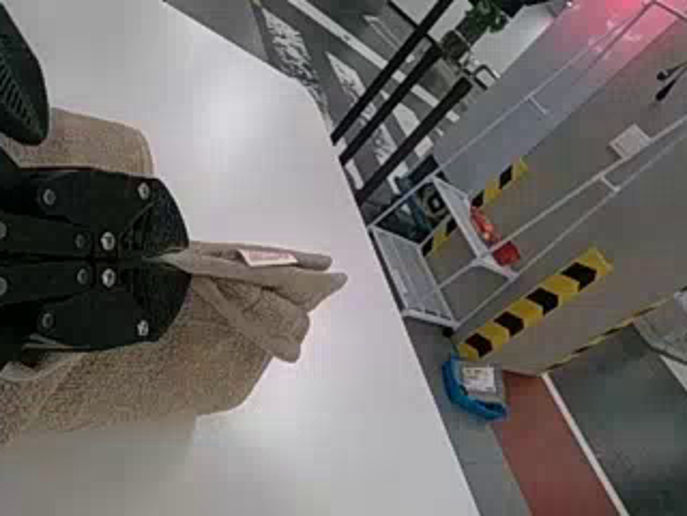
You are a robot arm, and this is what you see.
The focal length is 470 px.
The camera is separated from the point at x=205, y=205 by 44.8 cm.
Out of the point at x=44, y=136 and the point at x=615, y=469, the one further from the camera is the point at x=615, y=469.
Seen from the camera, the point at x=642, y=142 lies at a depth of 188.7 cm.
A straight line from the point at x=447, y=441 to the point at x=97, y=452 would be 31.1 cm long.
